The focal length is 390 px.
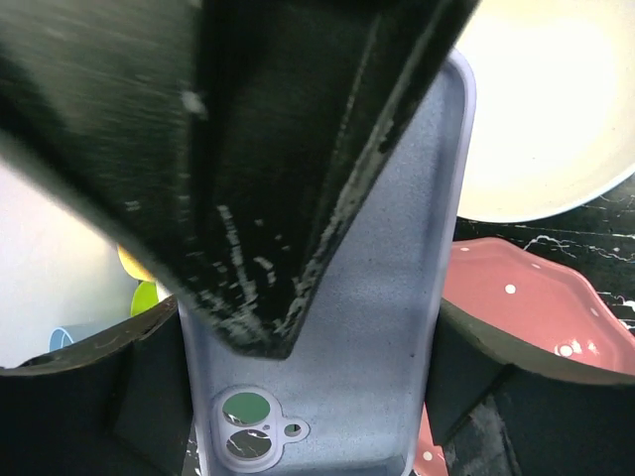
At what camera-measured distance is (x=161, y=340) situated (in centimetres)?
9.1

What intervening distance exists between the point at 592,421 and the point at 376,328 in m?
0.066

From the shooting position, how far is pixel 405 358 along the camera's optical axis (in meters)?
0.119

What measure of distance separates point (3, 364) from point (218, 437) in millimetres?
466

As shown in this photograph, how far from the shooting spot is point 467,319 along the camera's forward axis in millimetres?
104

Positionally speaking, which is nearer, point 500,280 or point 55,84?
point 55,84

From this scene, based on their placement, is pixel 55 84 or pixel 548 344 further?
pixel 548 344

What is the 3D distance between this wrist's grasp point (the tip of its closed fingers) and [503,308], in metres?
0.176

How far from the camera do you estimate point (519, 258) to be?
247 mm

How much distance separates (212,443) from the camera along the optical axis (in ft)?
0.412

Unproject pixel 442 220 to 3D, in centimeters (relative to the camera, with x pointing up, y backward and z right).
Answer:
(0.6, -10.1, 3.2)

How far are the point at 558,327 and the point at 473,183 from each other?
0.108 m

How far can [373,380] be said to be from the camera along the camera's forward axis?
0.401 ft

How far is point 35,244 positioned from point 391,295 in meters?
0.498

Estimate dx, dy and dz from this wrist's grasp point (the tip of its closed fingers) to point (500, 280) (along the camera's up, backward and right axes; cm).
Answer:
(-0.7, -11.5, 12.7)

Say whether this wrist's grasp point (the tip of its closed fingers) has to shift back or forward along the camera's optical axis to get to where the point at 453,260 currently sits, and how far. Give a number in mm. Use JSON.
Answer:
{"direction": "forward", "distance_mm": 130}

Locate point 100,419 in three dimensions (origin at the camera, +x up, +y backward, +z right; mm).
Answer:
(-31, -66, -37)

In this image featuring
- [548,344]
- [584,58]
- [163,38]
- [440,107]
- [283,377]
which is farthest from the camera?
[548,344]

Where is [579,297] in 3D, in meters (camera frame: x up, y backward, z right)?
(-0.034, -0.233, 0.159)

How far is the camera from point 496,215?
20.4 cm

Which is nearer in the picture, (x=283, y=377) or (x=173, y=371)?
(x=173, y=371)

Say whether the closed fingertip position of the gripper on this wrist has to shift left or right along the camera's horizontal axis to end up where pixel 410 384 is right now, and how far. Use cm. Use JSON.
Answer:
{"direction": "right", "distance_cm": 3.1}

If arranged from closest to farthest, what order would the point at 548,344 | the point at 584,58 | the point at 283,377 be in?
the point at 283,377
the point at 584,58
the point at 548,344

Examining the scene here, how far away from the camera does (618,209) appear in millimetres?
230

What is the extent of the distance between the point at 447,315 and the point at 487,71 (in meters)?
0.208

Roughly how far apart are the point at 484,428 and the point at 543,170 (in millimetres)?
205

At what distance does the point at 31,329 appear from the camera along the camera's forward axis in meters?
0.462
